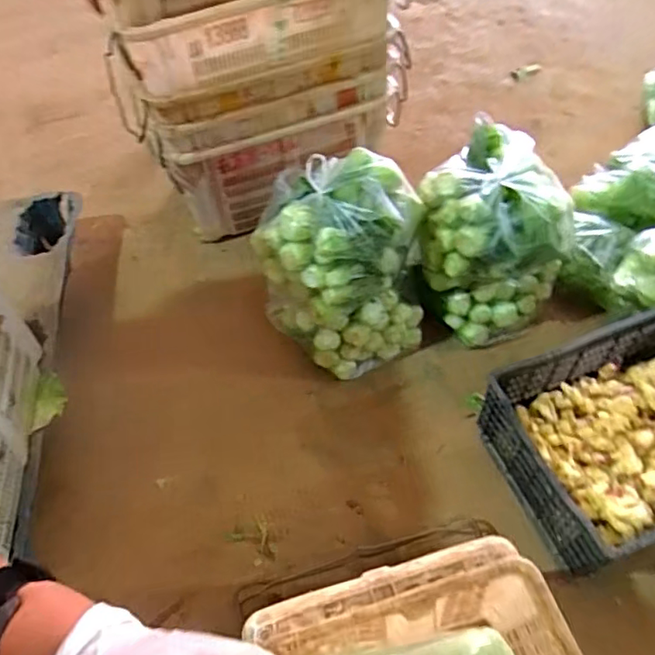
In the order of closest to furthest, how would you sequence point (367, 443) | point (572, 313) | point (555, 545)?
point (555, 545)
point (367, 443)
point (572, 313)

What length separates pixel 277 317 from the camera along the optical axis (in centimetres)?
135.5

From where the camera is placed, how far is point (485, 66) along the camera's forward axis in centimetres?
220.0

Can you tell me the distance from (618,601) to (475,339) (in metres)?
0.62

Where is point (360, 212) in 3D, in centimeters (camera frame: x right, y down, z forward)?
(6.5, -22.8, 111.9)

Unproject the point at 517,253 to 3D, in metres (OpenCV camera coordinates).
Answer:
(0.402, -0.156, 1.197)

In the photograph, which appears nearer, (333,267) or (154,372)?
(333,267)

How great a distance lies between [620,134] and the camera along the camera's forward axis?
79.49 inches

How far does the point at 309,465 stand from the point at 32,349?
2.229 feet

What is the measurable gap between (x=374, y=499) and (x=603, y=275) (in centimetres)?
80.1

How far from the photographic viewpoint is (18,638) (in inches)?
10.93

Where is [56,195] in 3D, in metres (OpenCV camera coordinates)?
(-0.810, -0.393, 1.673)

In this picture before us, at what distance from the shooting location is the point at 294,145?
4.956 feet

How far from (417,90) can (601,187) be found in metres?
0.78

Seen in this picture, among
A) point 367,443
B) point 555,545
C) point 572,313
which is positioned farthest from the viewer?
point 572,313

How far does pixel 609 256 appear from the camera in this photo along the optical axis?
1441 millimetres

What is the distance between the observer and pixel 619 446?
1160 mm

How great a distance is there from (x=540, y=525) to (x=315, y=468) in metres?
0.49

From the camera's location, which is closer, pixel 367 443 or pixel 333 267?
pixel 333 267

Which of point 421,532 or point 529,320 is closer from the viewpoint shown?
point 421,532

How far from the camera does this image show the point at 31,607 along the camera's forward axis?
11.32 inches

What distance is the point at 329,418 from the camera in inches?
54.21

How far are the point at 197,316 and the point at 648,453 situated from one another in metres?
1.14
